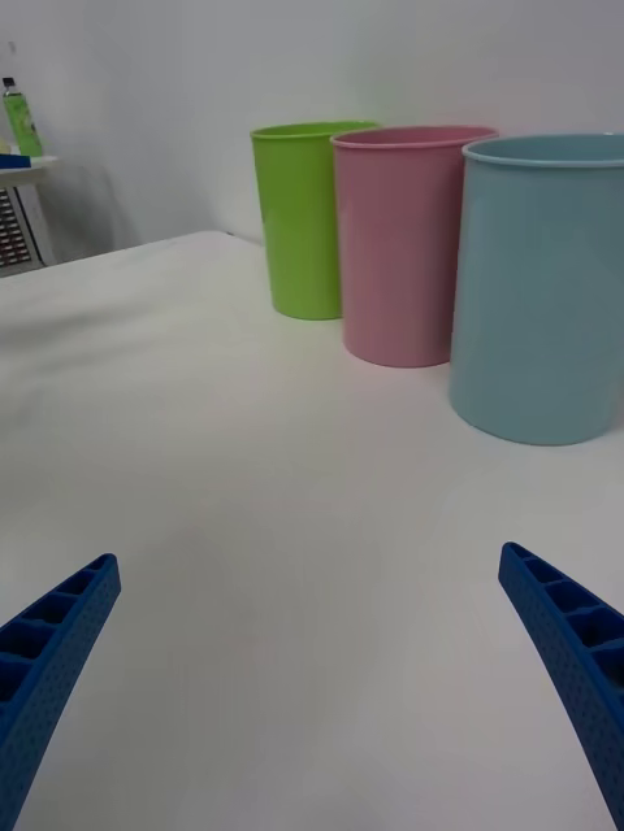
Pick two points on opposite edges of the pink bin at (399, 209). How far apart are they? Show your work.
Actual size ≈ 26.7 cm
Edge pixels: (413, 127), (420, 366)
Apparent size = √((420 − 413)² + (366 − 127)²) = 239 px
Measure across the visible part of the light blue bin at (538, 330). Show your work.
Actual size ≈ 26.3 cm
Edge pixels: (536, 136), (536, 443)
Apparent size = 443 − 136 = 307 px
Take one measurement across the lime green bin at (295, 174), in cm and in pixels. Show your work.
Actual size ≈ 26.5 cm
Edge pixels: (313, 124), (322, 318)
Apparent size = √((322 − 313)² + (318 − 124)²) = 194 px
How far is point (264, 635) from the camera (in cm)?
30.3
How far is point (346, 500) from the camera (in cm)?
39.3
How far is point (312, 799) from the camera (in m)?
0.23
